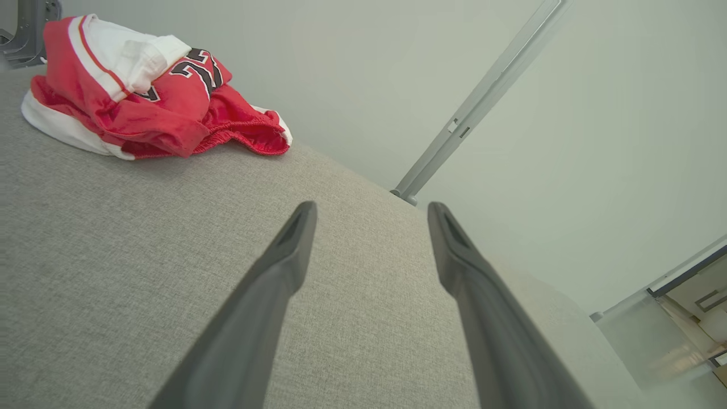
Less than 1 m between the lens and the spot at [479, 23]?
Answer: Yes.
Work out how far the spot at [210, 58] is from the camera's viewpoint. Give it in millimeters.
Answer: 309 mm.
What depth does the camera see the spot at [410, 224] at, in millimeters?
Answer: 423 mm.
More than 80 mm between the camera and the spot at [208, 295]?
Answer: Yes.
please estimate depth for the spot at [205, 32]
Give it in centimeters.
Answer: 58.6 cm.
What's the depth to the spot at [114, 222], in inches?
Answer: 7.6 in.
